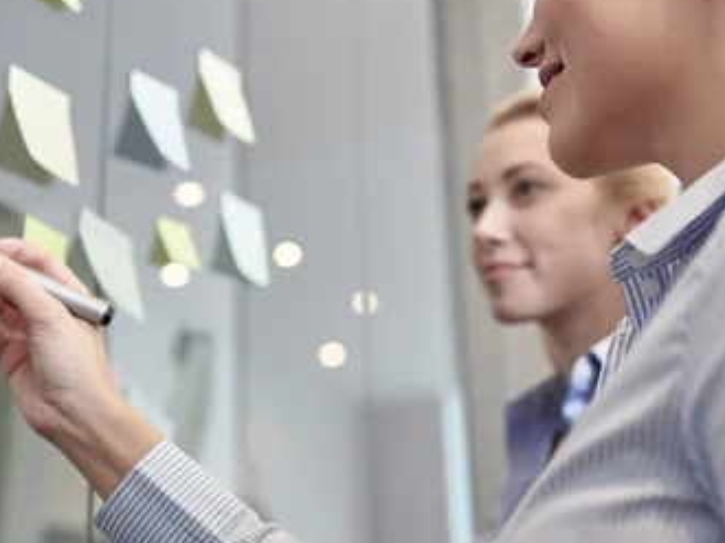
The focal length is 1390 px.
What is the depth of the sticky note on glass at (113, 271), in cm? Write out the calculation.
Opposite edges: (82, 208), (142, 319)
Physical span: about 11.8 cm
Span in the image = sqrt((142 - 82)^2 + (319 - 208)^2) = 126 px
Distance = focal length * physical span / span in the image = 1390 * 11.8 / 126 = 130.2 cm
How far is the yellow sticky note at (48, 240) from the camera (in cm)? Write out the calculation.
Opposite edges: (22, 225), (68, 249)
Physical span: about 4.5 cm
Span in the image = sqrt((68 - 22)^2 + (249 - 225)^2) = 52 px
Distance = focal length * physical span / span in the image = 1390 * 4.5 / 52 = 120.3 cm
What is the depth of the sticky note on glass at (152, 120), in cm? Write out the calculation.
Opposite edges: (152, 75), (152, 168)
Physical span: about 9.4 cm
Span in the image = 168 - 75 = 93 px
Distance = focal length * physical span / span in the image = 1390 * 9.4 / 93 = 140.5 cm
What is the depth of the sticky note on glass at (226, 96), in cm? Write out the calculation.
Opposite edges: (216, 53), (216, 138)
Physical span: about 9.6 cm
Span in the image = 138 - 53 = 85 px
Distance = focal length * physical span / span in the image = 1390 * 9.6 / 85 = 157.0 cm
